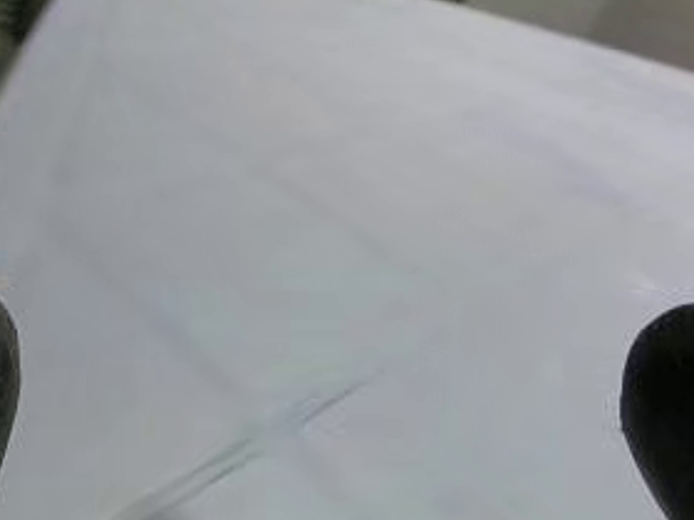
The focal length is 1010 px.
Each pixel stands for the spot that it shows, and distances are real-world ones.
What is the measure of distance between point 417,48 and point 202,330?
0.464 metres

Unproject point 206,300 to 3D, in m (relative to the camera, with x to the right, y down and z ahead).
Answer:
(-0.041, 0.012, 0.298)

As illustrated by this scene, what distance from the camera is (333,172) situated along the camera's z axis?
0.431 meters

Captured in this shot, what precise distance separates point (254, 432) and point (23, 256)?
0.295ft

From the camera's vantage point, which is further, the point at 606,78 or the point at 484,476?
the point at 606,78

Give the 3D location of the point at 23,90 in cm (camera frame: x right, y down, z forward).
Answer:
(-13.1, -6.9, 40.0)

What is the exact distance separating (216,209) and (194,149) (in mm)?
54

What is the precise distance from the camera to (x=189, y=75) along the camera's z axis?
0.488 m

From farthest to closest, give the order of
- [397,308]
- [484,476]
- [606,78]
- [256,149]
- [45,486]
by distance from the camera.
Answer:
[606,78] > [256,149] > [397,308] > [484,476] > [45,486]

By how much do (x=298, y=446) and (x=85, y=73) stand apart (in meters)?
0.255

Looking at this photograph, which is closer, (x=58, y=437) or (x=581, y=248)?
(x=58, y=437)

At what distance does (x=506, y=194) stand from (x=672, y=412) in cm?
38.6

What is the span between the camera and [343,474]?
246 millimetres

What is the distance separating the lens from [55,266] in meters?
0.286

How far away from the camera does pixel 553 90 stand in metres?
0.721

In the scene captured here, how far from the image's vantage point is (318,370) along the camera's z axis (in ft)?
0.933

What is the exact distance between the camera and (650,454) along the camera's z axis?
0.334 ft

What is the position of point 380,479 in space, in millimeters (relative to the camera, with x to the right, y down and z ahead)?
(8, 54, 249)

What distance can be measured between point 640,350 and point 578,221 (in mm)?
382

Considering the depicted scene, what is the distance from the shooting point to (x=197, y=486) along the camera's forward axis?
22.4 centimetres

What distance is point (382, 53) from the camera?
657 mm

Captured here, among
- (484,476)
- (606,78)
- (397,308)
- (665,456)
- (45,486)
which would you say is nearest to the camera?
(665,456)

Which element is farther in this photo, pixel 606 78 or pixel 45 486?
pixel 606 78
